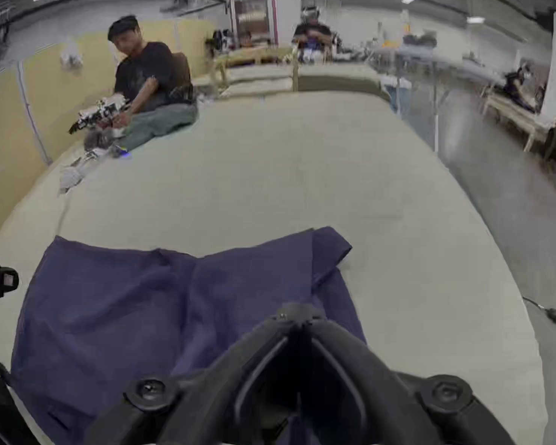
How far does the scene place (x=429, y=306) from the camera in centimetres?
16.6

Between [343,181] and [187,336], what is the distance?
0.289 m

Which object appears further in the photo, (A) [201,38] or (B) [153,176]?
(A) [201,38]

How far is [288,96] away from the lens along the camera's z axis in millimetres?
715

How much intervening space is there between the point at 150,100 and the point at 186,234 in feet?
3.860

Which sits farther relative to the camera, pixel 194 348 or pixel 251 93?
pixel 251 93

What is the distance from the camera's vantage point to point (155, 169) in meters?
0.449

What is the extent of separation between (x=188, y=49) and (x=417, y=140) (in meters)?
3.111

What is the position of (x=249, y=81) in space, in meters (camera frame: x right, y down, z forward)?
(-0.246, -1.076, 1.402)

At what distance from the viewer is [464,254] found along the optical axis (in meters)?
0.192

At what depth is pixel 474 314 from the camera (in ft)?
0.470

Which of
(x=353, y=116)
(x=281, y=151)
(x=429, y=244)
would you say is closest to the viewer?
(x=429, y=244)

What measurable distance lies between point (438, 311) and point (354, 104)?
0.643m

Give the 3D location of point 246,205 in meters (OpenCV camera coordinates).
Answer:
(-0.046, -0.024, 0.309)

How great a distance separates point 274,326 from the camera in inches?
3.43

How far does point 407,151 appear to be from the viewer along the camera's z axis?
36.0 cm

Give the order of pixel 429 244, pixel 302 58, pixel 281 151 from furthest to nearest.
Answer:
pixel 302 58 > pixel 281 151 > pixel 429 244

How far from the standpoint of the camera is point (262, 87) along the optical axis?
3.814 ft

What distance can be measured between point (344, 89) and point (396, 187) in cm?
142.4

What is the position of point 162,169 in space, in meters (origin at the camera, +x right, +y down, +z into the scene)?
(-0.269, -0.117, 0.441)

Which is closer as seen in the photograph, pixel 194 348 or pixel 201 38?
pixel 194 348

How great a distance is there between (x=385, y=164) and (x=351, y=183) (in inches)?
3.51

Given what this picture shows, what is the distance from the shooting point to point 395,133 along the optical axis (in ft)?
1.374
